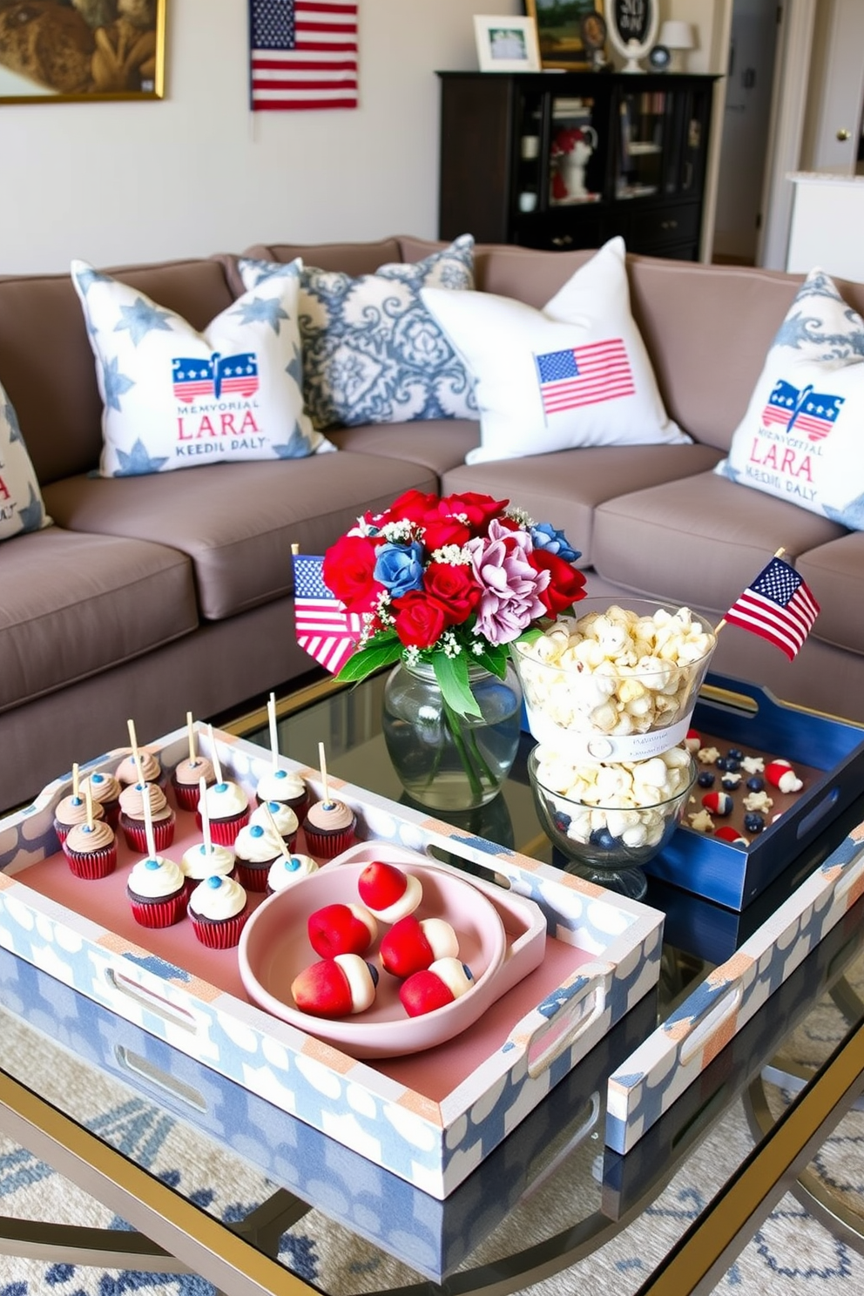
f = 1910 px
Edge to edge, how wide is the glass popcorn bowl at (614,678)? Tell me briefly.
I'd put it at 0.18 m.
Let's figure out how wide the throw pillow at (558,366) is. Tell me briefly.
I'd say 0.48 m.
How far away does the glass flower vase sit from the point where this was shot? Tell me briefly.
It's 2.01 m away.
Which is farther away in this picture, the throw pillow at (558,366) or the glass popcorn bowl at (614,678)? Tell me briefly.
The throw pillow.
